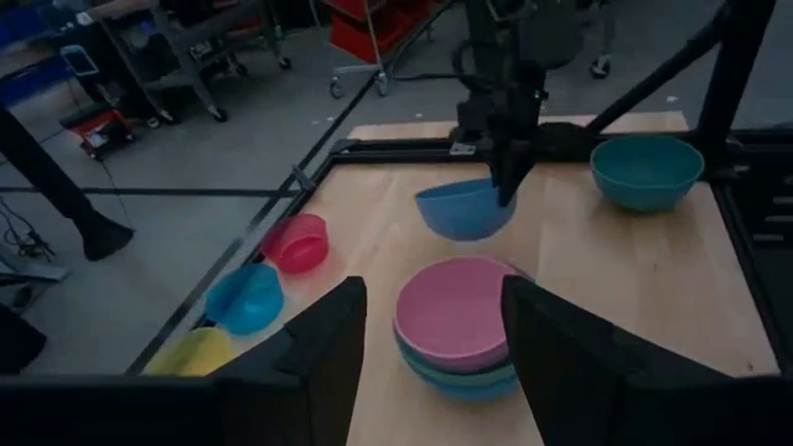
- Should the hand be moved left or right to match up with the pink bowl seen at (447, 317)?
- For the pink bowl seen at (447, 317), it's right.
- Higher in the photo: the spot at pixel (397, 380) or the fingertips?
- The fingertips are higher in the photo.
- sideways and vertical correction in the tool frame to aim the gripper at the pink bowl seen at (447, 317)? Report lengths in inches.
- Go 1.7 inches right and 7.5 inches down.
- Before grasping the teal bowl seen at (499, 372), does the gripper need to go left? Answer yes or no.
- no
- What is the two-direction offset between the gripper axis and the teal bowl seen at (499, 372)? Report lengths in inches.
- You'd move 3.5 inches right and 8.6 inches down.
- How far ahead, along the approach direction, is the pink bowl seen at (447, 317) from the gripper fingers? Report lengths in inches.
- 11.4 inches.
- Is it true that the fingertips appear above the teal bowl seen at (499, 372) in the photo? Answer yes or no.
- Yes.
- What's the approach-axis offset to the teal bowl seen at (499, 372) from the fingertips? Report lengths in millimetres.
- About 231 millimetres, forward only.
